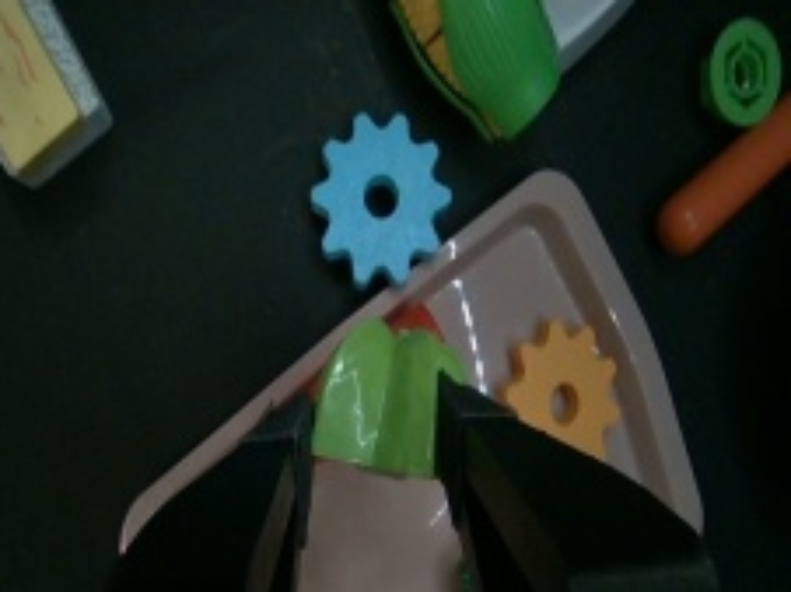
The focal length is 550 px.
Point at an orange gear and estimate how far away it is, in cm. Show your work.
Position in the image: (561, 380)
Endpoints: (509, 350), (616, 403)
Span in pixels = √((616 − 509)² + (403 − 350)²) = 119 px
True span ≈ 4.4 cm
Depth = focal length × true span ÷ span in pixels = 550 × 4.4 ÷ 119 = 20.3 cm
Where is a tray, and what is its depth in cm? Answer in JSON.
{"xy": [379, 558], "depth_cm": 20.9}
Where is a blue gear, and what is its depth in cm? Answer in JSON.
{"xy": [383, 197], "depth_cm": 20.4}
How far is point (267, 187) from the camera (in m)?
0.201
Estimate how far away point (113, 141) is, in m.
0.193
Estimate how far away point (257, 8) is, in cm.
19.9
